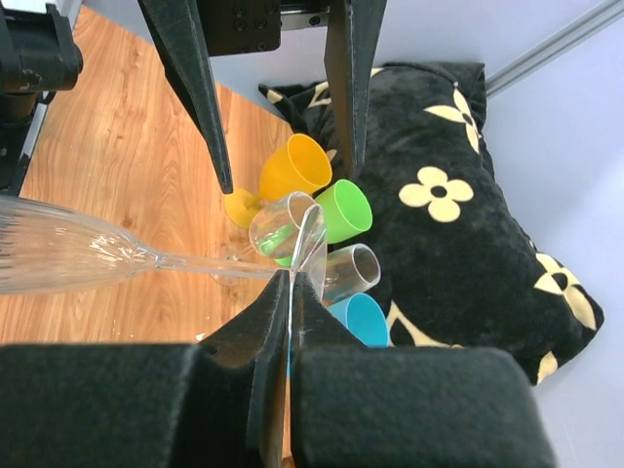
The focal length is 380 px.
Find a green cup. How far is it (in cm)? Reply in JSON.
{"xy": [345, 200], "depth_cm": 58.6}
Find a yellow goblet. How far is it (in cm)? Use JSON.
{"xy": [289, 171], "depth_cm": 50.3}
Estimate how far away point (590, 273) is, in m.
0.633
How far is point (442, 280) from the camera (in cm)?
55.9
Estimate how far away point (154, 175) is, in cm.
54.1
